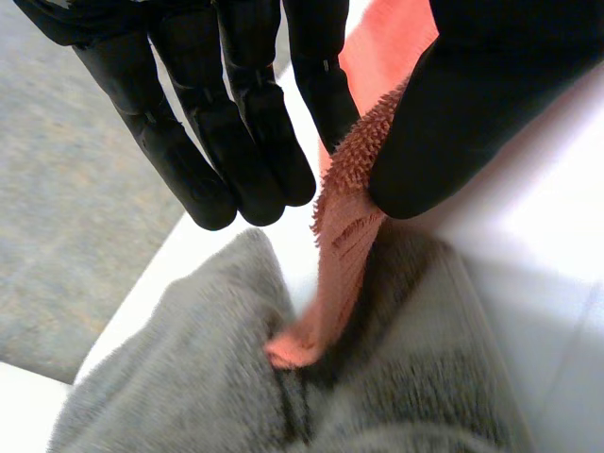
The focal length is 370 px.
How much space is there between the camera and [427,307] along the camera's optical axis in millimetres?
125

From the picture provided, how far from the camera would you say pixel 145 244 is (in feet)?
1.825

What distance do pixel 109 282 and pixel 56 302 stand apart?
6.9cm

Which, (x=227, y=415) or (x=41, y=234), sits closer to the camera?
(x=227, y=415)

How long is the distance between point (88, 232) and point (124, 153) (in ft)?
0.399

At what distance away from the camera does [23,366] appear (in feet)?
1.635

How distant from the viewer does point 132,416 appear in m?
0.160

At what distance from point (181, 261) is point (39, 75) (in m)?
0.293

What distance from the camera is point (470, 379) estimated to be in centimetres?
10.4

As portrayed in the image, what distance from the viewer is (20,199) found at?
1.544ft

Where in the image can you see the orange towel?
[343,246]

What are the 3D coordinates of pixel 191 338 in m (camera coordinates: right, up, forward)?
(-0.053, -0.051, 0.174)

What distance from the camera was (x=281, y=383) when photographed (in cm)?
13.5

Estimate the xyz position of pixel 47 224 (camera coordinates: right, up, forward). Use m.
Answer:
(-0.339, 0.007, 0.488)

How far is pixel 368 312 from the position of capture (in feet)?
0.458

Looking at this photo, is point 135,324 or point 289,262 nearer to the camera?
point 289,262

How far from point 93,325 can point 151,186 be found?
21.8cm
